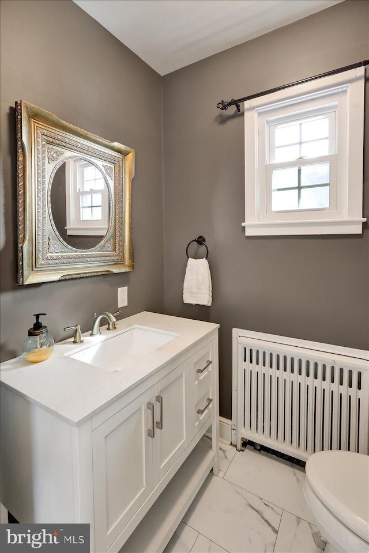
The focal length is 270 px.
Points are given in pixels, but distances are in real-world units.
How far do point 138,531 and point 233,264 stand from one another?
1.33 meters

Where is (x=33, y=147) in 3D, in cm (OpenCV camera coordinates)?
(-59, -50, 106)

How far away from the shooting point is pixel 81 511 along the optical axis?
736 millimetres

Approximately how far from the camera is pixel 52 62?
115 cm

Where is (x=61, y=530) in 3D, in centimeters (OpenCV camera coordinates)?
(-36, 74, 79)

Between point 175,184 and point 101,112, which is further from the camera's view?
point 175,184

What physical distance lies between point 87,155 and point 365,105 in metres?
1.32

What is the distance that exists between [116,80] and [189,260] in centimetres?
107

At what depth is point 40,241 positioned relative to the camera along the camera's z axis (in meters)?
1.10

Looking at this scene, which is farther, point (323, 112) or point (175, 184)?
point (175, 184)

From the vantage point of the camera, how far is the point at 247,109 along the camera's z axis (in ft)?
5.00

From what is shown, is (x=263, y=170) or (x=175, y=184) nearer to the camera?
(x=263, y=170)

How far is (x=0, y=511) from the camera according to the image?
98cm

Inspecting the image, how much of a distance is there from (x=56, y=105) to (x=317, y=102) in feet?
4.09

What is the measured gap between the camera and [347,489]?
0.96 m

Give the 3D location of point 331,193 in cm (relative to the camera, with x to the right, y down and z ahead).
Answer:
(74, -42, 137)

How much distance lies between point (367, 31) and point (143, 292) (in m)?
1.72

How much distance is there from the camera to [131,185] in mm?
1604

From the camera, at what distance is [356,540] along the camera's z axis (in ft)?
2.73

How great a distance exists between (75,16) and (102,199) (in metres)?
0.81

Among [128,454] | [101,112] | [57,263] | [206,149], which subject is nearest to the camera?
[128,454]

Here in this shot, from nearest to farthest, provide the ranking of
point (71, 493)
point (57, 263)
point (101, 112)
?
point (71, 493) → point (57, 263) → point (101, 112)

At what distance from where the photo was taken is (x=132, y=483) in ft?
3.03
